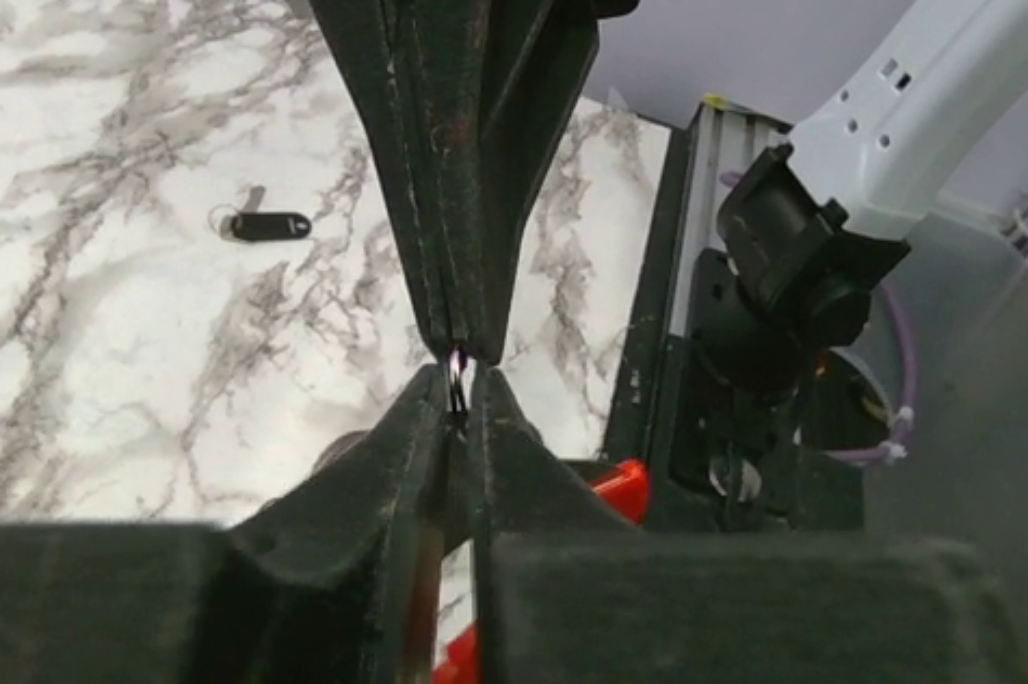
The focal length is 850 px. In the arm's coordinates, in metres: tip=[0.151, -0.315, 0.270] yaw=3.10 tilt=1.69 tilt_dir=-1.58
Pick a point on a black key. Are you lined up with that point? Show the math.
Black key: pixel (265, 221)
Going straight down, the gripper lands at: (460, 389)
Error right in the image ≈ -0.085 m
Error up in the image ≈ 0.305 m
Image right, in the arm's axes = (cos(yaw), sin(yaw)) = (cos(3.10), sin(3.10)) = (-0.999, 0.042)
Image up, in the arm's axes = (-sin(yaw), cos(yaw)) = (-0.042, -0.999)
Move = error right × image right + error up × image up = -0.085 × (-0.999, 0.042) + 0.305 × (-0.042, -0.999) = (0.072, -0.308) m
New position = tip + move = (0.151, -0.315) + (0.072, -0.308) = (0.223, -0.623) m
Length of the move = √(0.072² + (-0.308)²) = 0.316 m
Lined up (within 0.02 m)? 0.316 ≥ 0.02, so no
